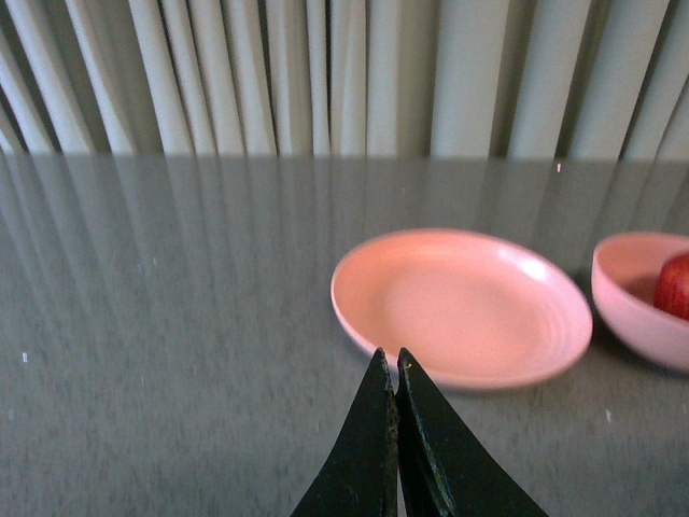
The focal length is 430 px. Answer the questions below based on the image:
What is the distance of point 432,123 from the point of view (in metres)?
0.704

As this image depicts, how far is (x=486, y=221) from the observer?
506 millimetres

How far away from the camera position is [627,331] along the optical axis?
0.283 metres

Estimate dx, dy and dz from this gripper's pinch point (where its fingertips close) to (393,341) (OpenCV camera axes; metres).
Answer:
(0.027, 0.035, 0.212)

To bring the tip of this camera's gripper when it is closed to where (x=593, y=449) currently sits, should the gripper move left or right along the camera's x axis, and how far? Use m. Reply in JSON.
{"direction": "right", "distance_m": 0.134}

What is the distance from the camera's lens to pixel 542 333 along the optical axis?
319mm

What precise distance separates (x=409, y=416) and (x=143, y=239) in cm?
44.8

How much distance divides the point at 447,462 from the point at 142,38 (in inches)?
28.81

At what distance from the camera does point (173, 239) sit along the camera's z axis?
460 mm

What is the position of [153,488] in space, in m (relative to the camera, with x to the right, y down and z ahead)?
(-0.100, 0.117, 0.223)

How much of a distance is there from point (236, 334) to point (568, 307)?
0.252m

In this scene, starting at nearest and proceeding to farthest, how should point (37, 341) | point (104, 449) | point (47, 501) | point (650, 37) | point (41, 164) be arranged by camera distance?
1. point (47, 501)
2. point (104, 449)
3. point (37, 341)
4. point (650, 37)
5. point (41, 164)

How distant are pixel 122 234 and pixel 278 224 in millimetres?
171

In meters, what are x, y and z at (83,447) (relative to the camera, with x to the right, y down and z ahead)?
(-0.149, 0.104, 0.243)

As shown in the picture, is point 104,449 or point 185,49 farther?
point 185,49

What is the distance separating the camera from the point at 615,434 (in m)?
0.253

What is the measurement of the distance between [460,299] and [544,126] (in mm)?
456

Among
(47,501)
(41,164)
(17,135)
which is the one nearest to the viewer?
(47,501)

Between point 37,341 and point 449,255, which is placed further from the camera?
point 449,255

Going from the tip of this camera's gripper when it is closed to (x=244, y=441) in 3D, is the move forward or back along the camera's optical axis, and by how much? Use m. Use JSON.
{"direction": "forward", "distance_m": 0.145}

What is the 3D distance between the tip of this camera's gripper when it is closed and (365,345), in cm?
18.3

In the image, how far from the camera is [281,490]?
0.221 metres

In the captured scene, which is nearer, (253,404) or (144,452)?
(144,452)

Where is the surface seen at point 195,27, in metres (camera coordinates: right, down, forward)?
(-0.214, -0.341, 0.613)

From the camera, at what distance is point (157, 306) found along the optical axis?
0.358m

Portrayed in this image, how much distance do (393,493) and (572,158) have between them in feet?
2.573

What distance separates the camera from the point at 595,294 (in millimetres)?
311
